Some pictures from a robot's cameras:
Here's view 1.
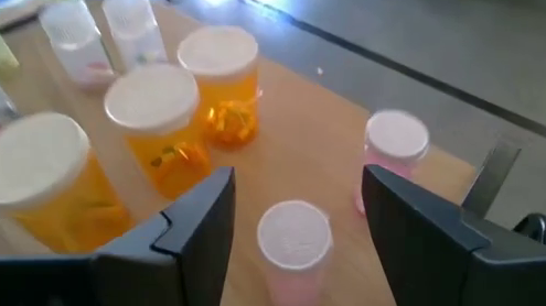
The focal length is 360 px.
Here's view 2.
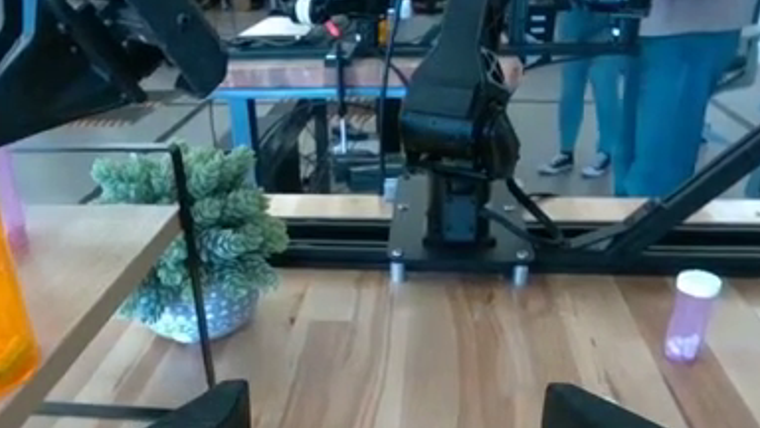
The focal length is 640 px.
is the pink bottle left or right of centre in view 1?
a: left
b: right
b
